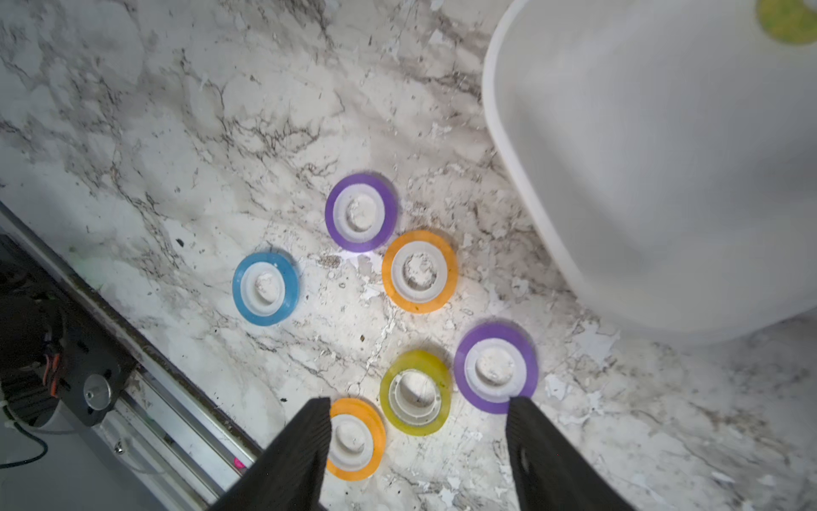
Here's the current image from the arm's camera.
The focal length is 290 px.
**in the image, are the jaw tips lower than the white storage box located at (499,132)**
Yes

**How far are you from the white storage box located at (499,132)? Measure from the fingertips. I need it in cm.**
~11.4 centimetres

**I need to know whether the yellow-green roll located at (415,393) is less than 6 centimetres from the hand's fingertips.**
No

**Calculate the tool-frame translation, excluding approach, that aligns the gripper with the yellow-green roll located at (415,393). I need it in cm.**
Right by 0.2 centimetres and down by 9.0 centimetres

